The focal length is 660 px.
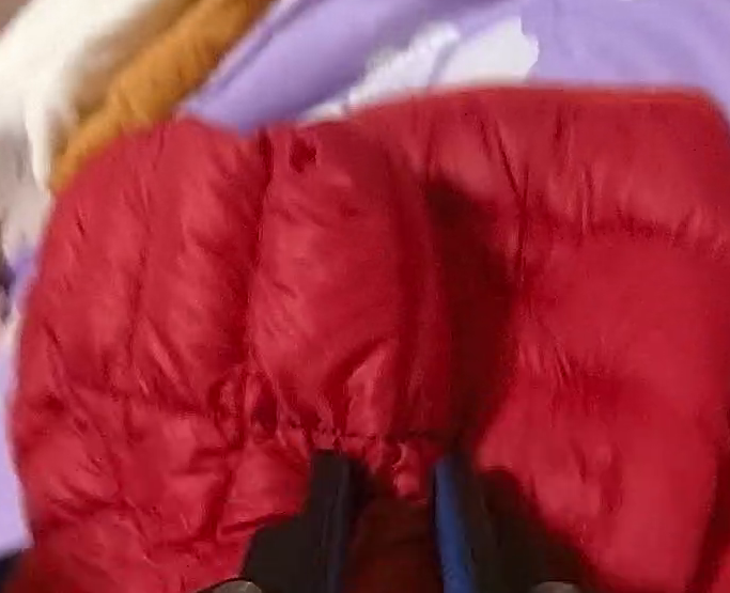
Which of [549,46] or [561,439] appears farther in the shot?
[549,46]

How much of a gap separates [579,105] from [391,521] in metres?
0.101

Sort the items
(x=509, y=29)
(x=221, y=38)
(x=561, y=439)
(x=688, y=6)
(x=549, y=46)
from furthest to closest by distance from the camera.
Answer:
(x=221, y=38), (x=509, y=29), (x=549, y=46), (x=688, y=6), (x=561, y=439)

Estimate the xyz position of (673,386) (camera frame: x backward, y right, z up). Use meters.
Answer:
(-0.108, 0.055, -0.016)

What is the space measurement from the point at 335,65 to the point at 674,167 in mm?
398

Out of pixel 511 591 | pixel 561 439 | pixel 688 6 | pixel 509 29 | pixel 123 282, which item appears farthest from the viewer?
pixel 509 29

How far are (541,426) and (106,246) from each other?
0.360 feet

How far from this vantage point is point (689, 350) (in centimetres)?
10.9

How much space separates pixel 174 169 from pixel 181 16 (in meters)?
0.488

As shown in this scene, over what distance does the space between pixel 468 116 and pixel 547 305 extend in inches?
1.99

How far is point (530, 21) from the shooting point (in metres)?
0.385

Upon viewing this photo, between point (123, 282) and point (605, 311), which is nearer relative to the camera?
point (605, 311)

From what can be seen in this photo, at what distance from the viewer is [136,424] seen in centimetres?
13.7

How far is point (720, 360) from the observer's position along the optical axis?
10.8cm

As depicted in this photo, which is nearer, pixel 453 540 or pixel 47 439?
pixel 453 540

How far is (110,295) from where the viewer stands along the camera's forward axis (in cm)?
14.8

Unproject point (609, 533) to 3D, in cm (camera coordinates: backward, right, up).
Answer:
(-10.1, 4.1, -4.0)

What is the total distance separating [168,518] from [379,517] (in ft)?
0.158

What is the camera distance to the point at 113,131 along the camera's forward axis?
0.573 m

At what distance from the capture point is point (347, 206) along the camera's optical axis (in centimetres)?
12.4

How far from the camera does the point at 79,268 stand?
158 millimetres

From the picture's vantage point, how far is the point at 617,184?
0.424 feet

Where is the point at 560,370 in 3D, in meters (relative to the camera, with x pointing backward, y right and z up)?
(-0.124, 0.038, -0.014)
